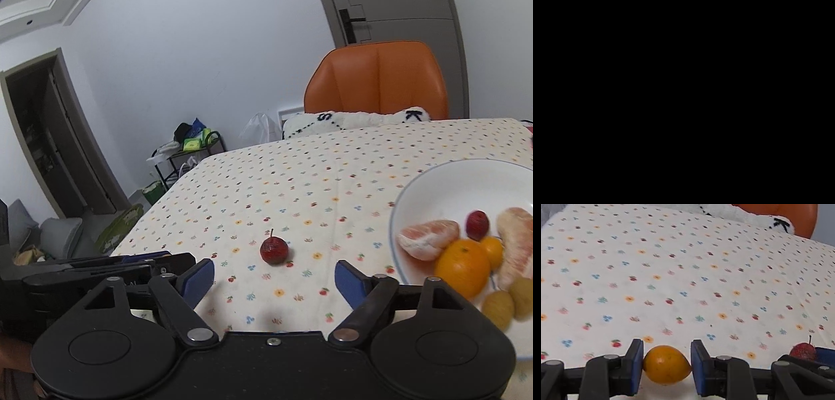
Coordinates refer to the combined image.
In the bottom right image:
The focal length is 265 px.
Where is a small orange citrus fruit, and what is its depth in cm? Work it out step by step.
Location: (667, 365)
Edges: (649, 378), (682, 352)
Apparent size = √((682 - 649)² + (378 - 352)²) = 42 px
True size ≈ 2.3 cm
Depth = focal length × true size / apparent size = 265 × 2.3 / 42 = 14.5 cm
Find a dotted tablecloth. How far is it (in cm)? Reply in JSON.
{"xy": [671, 266], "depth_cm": 30.1}
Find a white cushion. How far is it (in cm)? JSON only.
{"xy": [707, 205], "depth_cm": 69.8}
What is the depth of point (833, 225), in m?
1.26
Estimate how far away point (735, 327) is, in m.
0.24
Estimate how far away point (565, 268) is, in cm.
25.6
